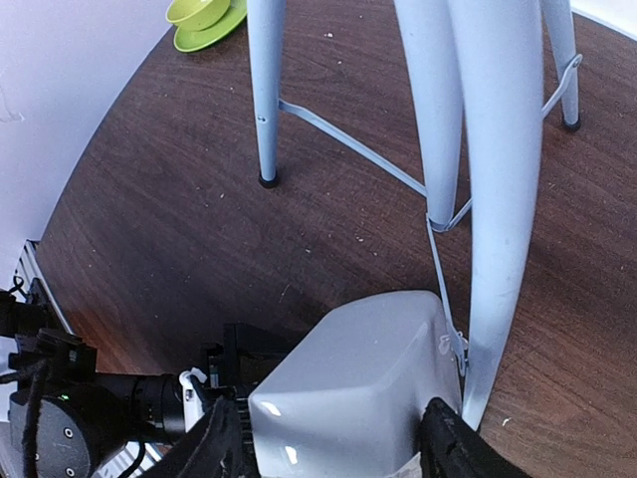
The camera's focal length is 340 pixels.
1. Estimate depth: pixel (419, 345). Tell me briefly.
Maybe 110 mm.
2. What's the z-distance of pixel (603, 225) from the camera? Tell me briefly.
Approximately 223 mm.
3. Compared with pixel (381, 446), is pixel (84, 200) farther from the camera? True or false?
true
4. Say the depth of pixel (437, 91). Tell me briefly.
About 102 mm.
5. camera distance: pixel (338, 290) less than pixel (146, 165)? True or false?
true
